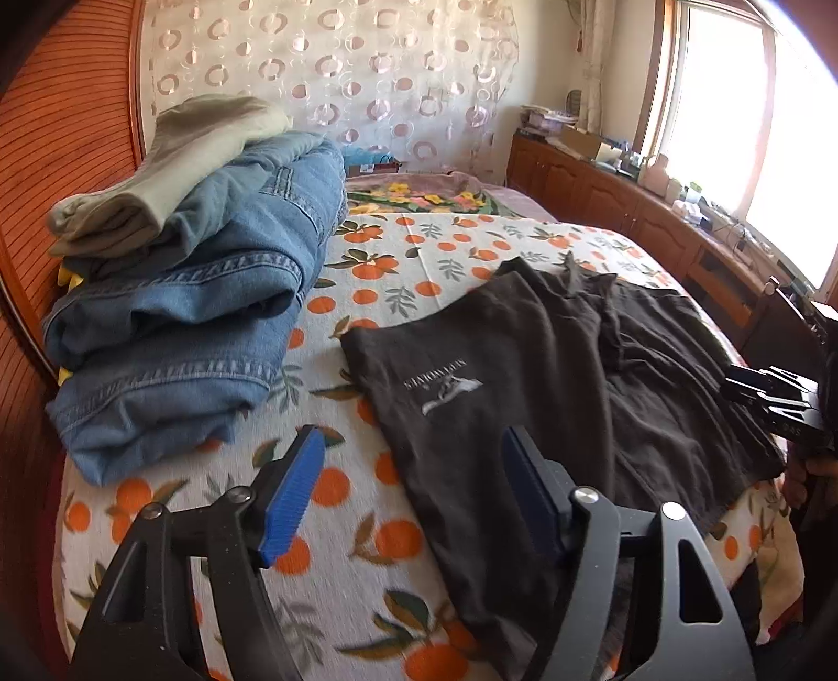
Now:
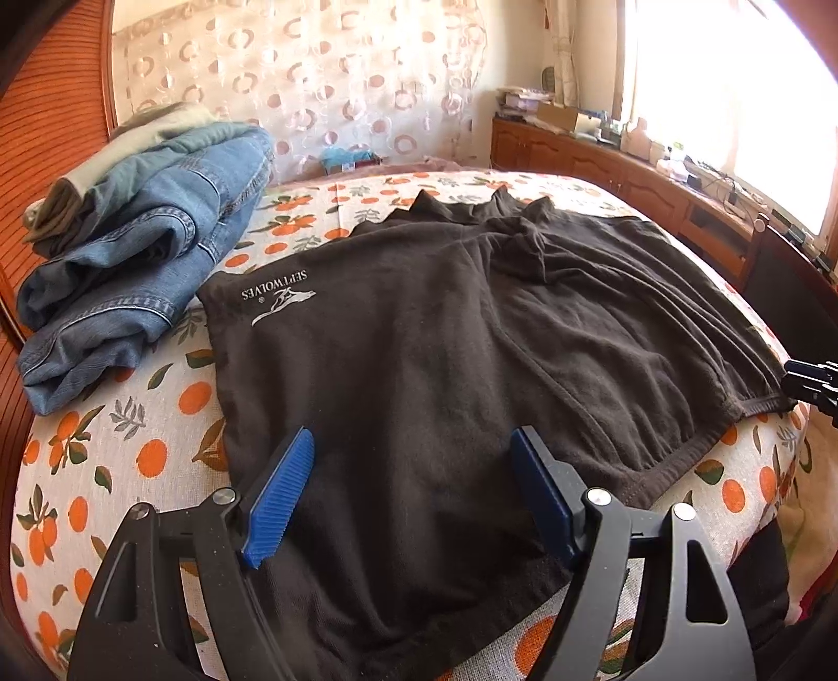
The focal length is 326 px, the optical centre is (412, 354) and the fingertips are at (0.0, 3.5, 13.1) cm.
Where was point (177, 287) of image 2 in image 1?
[277, 347]
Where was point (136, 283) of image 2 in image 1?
[226, 339]
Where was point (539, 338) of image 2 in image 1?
[622, 432]
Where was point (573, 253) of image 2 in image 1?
[638, 342]
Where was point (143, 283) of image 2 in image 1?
[235, 340]
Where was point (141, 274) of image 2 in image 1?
[229, 328]
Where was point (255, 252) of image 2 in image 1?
[341, 297]
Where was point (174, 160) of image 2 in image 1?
[265, 181]
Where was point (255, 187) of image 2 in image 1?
[338, 219]
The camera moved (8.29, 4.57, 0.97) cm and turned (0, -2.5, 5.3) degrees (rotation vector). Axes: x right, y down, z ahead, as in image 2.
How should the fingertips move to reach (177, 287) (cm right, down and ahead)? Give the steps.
In image 1: (277, 347)
Lens distortion: too large to triangulate
Estimated depth ≈ 16.8 cm
Right of the camera ≈ -15.2 cm
Down from the camera ≈ -4.3 cm
From the fingertips = (right, down, depth) − fingertips = (-15.2, -4.3, 16.8) − (0.0, 3.5, 13.1) = (-15.2, -7.8, 3.7) cm
Between the fingers? no
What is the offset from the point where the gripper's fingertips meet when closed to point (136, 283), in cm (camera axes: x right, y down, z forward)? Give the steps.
In image 1: (226, 339)
Lens distortion: too large to triangulate
Estimated depth ≈ 14.4 cm
Right of the camera ≈ -17.1 cm
Down from the camera ≈ -4.4 cm
From the fingertips = (right, down, depth) − fingertips = (-17.1, -4.4, 14.4) − (0.0, 3.5, 13.1) = (-17.1, -7.9, 1.3) cm
Between the fingers? no
